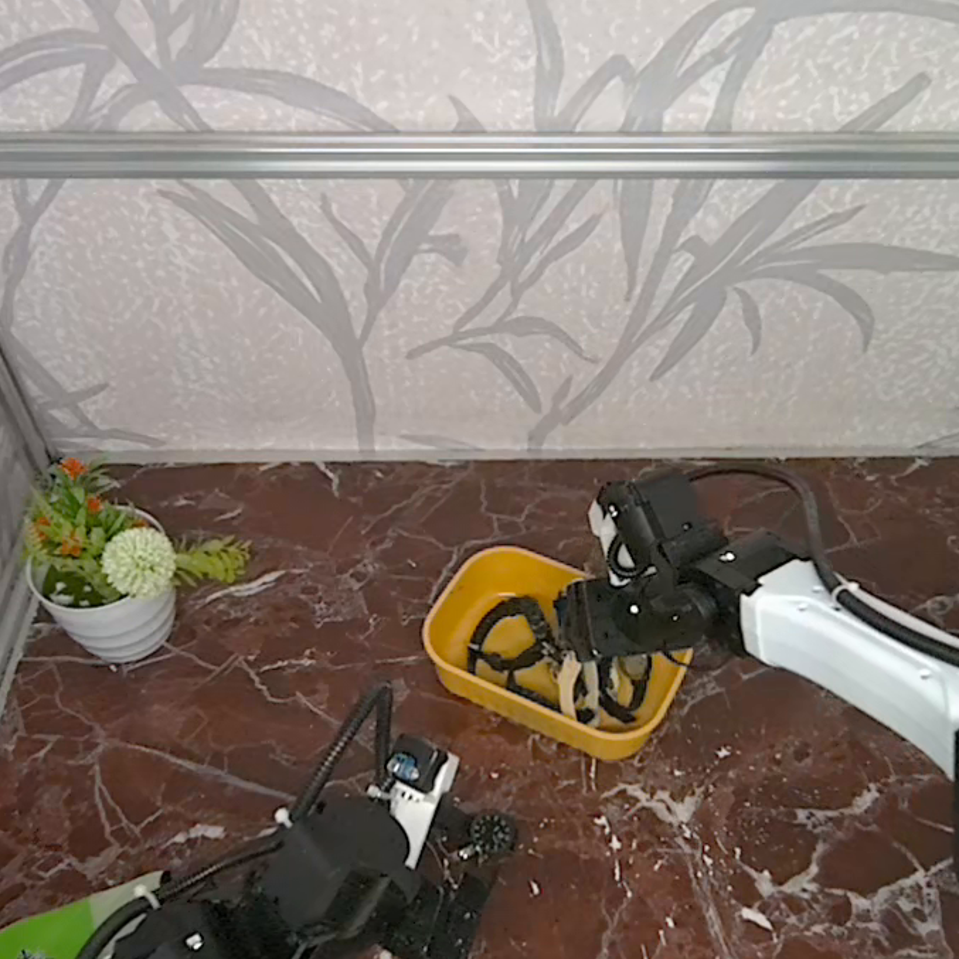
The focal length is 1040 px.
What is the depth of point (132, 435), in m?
1.245
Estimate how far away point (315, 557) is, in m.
1.144
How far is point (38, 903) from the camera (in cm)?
89.8
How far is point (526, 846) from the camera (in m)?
0.927
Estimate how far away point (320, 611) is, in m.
1.095
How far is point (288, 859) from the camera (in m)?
0.590
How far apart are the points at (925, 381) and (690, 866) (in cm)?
64.2
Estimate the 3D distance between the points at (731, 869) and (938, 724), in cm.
41.2
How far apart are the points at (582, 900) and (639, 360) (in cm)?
59.3
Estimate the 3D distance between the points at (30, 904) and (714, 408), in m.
0.878
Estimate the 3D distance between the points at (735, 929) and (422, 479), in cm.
59.8
